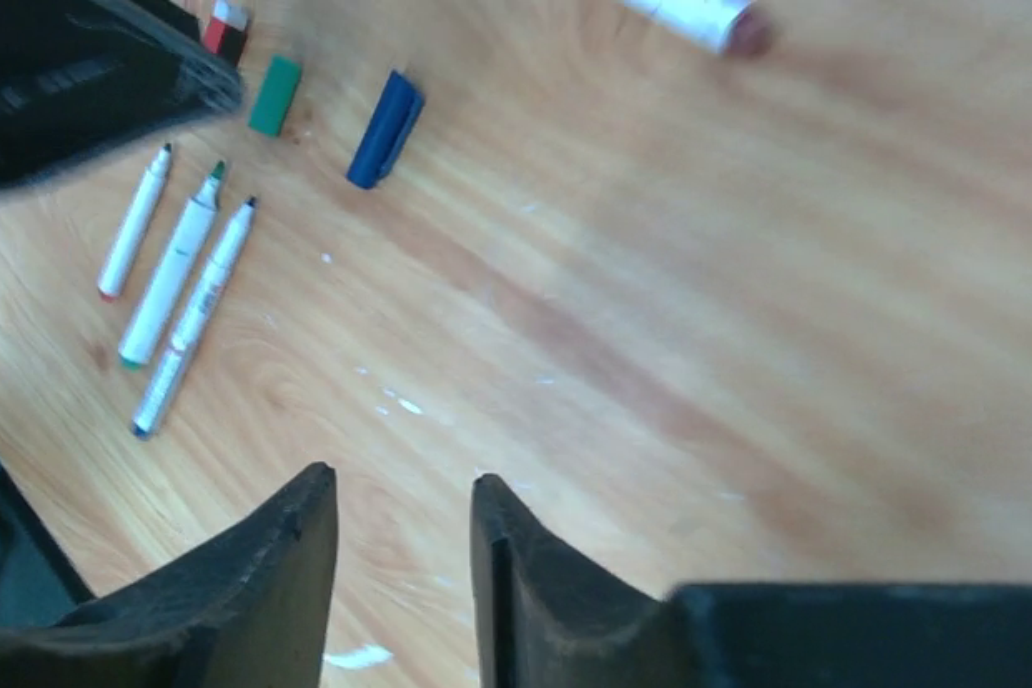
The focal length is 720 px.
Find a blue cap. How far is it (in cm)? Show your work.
Position in the image: (400, 100)
Opposite edges: (363, 188), (410, 82)
Apparent size = √((410 − 363)² + (188 − 82)²) = 116 px
Real size ≈ 4.1 cm
Depth = focal length × real size ÷ apparent size = 720 × 4.1 ÷ 116 = 25.4 cm
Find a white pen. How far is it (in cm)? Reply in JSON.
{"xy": [215, 279], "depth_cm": 31.4}
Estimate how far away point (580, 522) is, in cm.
23.4
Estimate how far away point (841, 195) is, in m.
0.189
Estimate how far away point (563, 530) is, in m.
0.238
